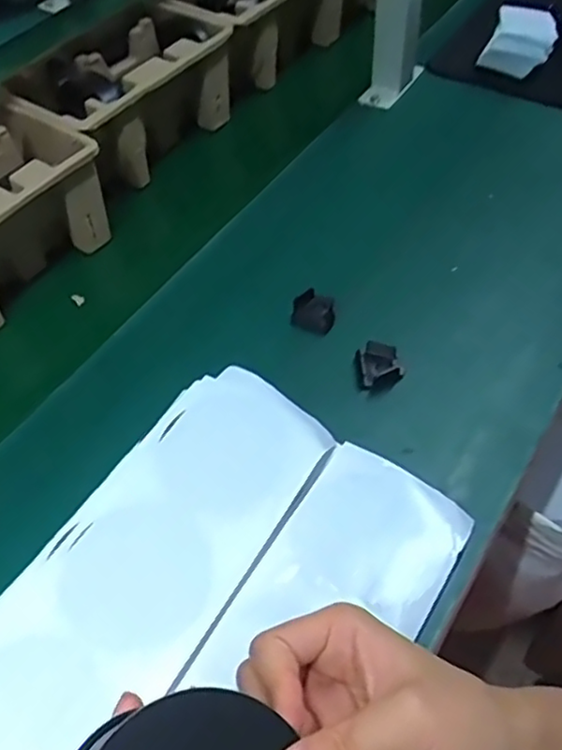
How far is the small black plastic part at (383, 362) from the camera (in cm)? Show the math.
Edges: (369, 340), (369, 390)
True size ≈ 4.0 cm
Apparent size = 390 - 340 = 50 px
Focal length ≈ 650 px
Distance = focal length · true size / apparent size = 650 · 4.0 / 50 = 52.0 cm
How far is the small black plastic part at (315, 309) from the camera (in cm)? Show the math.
Edges: (313, 288), (313, 334)
True size ≈ 4.0 cm
Apparent size = 334 - 288 = 46 px
Distance = focal length · true size / apparent size = 650 · 4.0 / 46 = 56.5 cm
